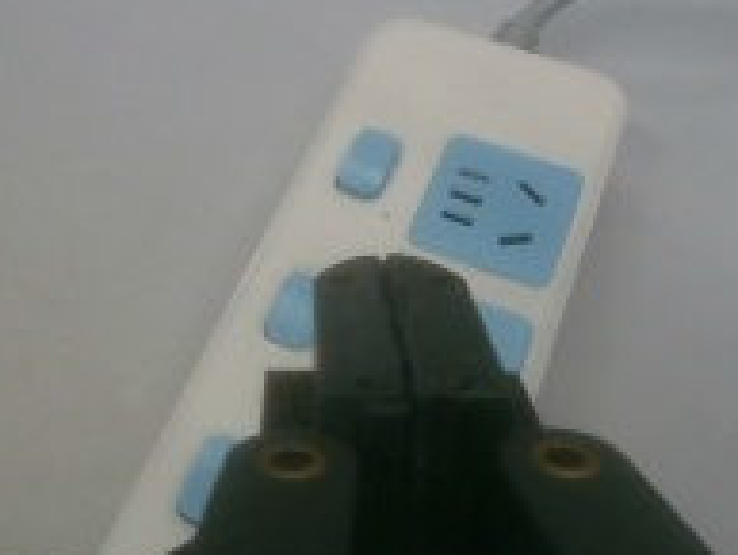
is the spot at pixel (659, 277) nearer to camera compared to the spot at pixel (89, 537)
No.
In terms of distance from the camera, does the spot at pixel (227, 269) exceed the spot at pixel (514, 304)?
Yes.
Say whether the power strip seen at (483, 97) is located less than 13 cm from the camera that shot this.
No.
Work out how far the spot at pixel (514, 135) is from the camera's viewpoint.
Roughly 21.1 cm from the viewpoint.
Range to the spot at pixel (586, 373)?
21.6 cm from the camera.
